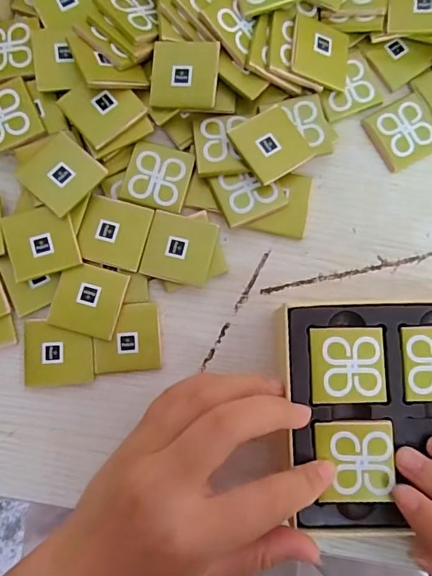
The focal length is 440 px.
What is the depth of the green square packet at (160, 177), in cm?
24.7
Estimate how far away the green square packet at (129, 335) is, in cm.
23.8
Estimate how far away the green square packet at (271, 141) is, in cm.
24.2
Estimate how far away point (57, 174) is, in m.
0.234
